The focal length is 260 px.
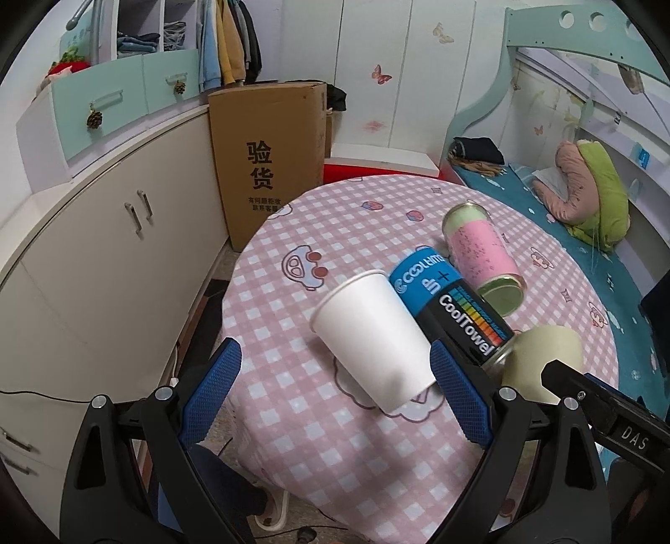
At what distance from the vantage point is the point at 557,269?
1.006 feet

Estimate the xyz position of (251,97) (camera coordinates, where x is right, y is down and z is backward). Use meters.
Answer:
(-0.306, -0.629, -0.750)

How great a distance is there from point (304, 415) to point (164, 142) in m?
0.864

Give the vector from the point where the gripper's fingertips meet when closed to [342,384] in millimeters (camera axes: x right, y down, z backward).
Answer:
(6, 55, -57)

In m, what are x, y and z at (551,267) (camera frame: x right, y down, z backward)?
(0.349, -0.003, -0.308)

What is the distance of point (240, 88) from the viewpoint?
0.800 metres

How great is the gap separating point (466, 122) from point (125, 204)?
181.1cm

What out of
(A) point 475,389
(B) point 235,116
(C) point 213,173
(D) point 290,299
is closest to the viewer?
(A) point 475,389

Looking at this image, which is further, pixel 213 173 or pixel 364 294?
pixel 213 173

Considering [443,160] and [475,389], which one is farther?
[443,160]

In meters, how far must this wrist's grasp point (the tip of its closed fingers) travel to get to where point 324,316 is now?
0.042

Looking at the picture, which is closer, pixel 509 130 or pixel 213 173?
pixel 213 173

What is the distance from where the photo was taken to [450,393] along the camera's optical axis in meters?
0.083

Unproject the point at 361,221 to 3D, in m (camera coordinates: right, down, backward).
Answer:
(0.035, -0.065, -0.347)

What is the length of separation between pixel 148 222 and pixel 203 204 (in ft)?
1.180

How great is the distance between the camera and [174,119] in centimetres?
68.0

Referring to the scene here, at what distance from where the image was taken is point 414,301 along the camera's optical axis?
7.50 inches

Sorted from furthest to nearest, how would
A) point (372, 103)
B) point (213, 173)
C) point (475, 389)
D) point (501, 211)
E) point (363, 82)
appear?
1. point (372, 103)
2. point (363, 82)
3. point (213, 173)
4. point (501, 211)
5. point (475, 389)

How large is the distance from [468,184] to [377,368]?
52.69 inches

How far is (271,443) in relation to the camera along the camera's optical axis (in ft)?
0.487

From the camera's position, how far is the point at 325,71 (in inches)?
47.31

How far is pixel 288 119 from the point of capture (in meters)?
0.820

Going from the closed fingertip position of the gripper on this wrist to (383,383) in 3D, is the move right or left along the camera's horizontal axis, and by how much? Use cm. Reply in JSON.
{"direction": "right", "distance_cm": 3.0}

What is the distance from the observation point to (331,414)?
0.554 feet

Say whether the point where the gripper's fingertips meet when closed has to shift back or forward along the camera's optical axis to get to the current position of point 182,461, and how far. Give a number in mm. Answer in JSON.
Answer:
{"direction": "back", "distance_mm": 90}

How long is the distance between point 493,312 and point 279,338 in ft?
0.573

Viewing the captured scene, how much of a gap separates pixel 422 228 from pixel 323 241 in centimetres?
14.4
